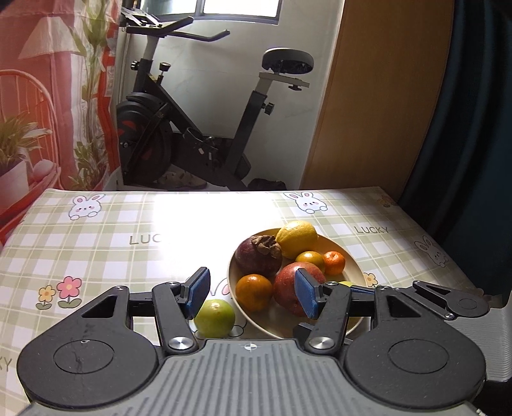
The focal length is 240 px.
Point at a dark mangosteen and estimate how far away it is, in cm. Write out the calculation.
Location: (257, 256)
Endpoints: (234, 256), (282, 256)
Apparent span = 282 − 234 = 48 px
Real span ≈ 6.1 cm
Distance = focal length × real span / apparent span = 240 × 6.1 / 48 = 30.5 cm
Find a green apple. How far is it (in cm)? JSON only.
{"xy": [214, 317], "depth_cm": 22.5}
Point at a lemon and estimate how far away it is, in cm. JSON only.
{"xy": [296, 234], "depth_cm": 32.9}
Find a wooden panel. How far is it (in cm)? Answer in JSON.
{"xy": [377, 96], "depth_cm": 50.5}
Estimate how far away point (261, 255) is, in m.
0.288
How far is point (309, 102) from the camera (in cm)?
117.2
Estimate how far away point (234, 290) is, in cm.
27.7
